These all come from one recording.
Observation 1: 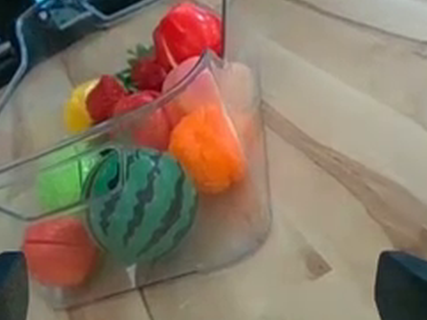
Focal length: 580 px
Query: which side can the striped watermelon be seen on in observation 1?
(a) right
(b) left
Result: (b)
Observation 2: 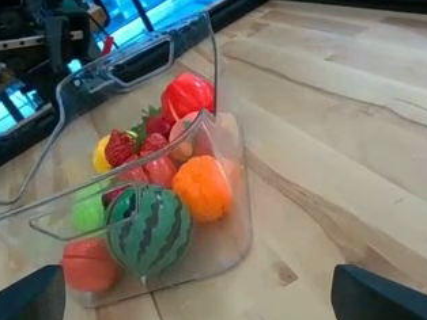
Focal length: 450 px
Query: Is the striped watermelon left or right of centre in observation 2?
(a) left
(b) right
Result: (a)
